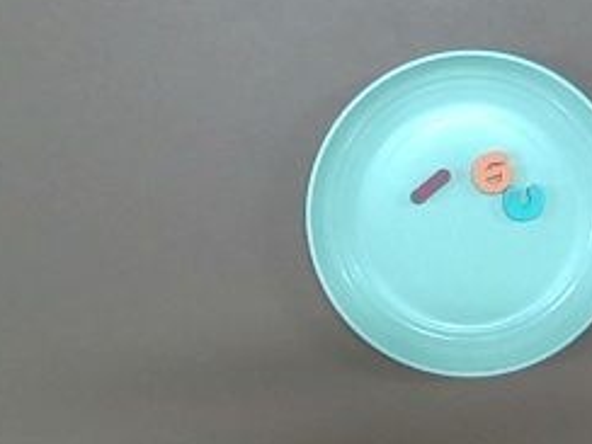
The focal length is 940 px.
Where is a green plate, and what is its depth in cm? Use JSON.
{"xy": [467, 289], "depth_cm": 58.8}
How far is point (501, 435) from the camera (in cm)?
60.6
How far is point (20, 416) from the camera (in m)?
0.60
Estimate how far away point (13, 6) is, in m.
0.57
